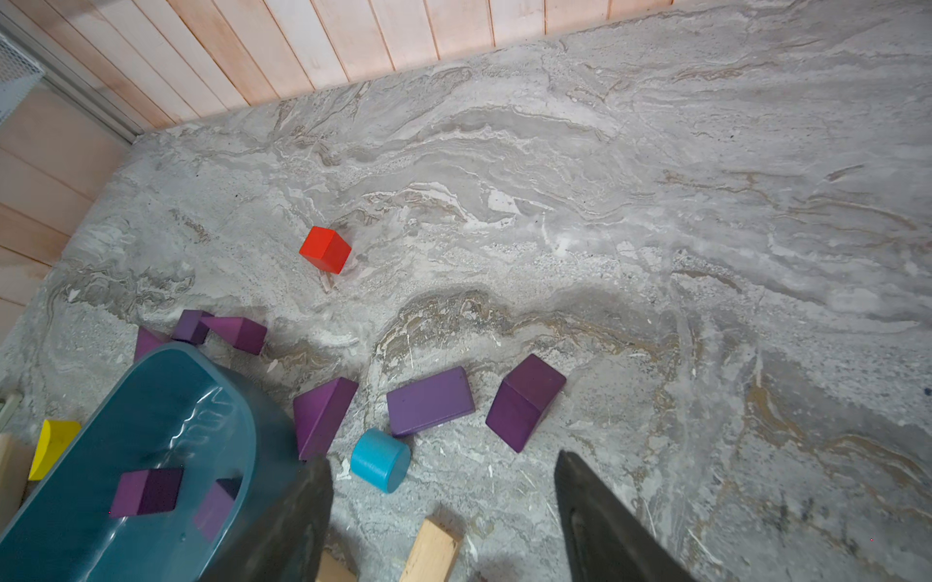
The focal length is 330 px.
Check the length of the purple brick near (432, 401). About 6.2 cm
